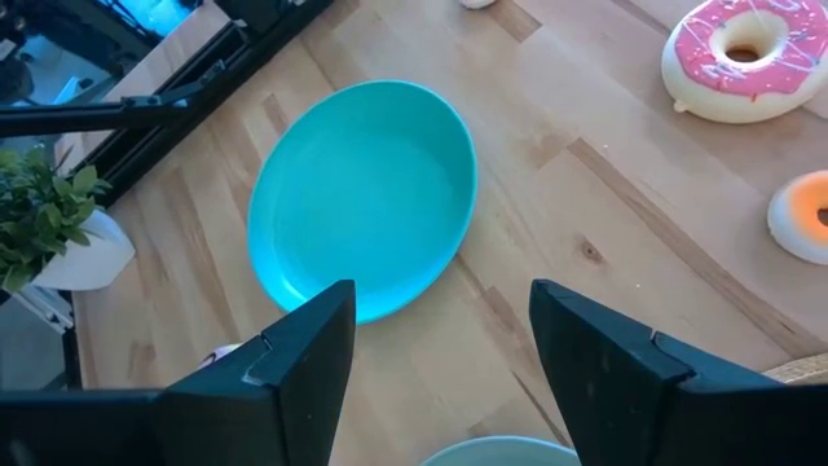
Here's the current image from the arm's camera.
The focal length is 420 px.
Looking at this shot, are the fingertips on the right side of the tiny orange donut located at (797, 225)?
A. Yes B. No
B.

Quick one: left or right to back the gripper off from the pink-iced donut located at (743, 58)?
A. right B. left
B.

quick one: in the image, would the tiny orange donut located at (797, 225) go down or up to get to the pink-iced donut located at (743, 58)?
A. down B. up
B.

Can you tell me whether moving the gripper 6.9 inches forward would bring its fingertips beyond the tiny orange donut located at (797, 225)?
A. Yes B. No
A.

